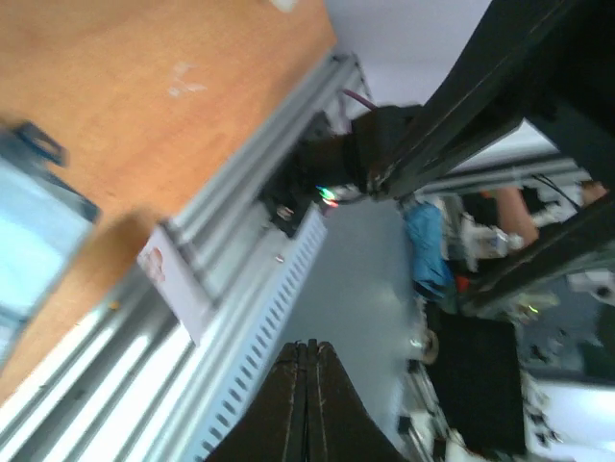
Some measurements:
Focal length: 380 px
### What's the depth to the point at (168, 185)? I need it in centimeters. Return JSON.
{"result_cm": 29.2}

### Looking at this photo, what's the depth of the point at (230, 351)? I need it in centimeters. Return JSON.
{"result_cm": 32.3}

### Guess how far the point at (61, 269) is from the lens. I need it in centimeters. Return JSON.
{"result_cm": 20.3}

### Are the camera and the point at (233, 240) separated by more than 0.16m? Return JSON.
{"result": true}

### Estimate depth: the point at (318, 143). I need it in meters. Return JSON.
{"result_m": 0.437}

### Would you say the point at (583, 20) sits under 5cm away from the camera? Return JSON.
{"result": false}

